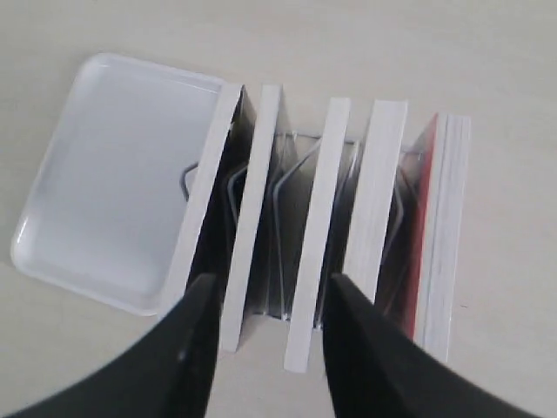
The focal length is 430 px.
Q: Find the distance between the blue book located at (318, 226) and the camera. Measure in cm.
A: 22.1 cm
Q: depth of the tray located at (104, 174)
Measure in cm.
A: 47.1 cm
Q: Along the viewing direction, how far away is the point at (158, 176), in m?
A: 0.461 m
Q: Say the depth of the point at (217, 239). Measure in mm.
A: 258 mm
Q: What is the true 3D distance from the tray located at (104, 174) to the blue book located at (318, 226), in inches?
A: 12.9 in
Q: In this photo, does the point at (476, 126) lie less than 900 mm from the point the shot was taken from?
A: yes
